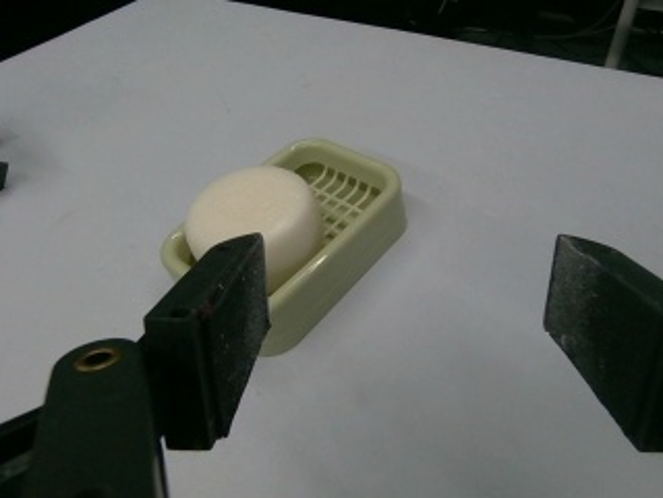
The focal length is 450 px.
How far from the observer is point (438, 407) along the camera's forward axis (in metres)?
0.191

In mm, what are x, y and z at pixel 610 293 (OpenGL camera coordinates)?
(50, -8, -77)

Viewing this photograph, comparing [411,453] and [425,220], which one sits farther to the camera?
[425,220]

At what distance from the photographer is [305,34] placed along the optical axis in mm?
467

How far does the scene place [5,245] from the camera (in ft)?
1.042

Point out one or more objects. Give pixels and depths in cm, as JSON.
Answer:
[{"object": "soap", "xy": [253, 218], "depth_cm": 21.4}, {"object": "dish", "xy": [367, 220], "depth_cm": 22.9}]

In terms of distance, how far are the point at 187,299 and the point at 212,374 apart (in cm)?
1.3

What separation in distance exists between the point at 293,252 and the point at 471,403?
0.340ft

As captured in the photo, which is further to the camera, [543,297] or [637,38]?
[637,38]

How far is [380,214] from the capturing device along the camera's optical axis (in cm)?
23.5

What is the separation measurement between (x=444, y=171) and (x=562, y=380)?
0.498 ft

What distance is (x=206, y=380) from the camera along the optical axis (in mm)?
72

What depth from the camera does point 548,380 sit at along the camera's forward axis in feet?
0.620

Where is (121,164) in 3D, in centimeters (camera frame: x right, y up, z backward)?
(-16.1, 6.5, -36.2)

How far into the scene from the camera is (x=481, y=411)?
186 millimetres

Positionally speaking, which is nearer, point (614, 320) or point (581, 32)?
point (614, 320)

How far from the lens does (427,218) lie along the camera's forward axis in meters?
0.265
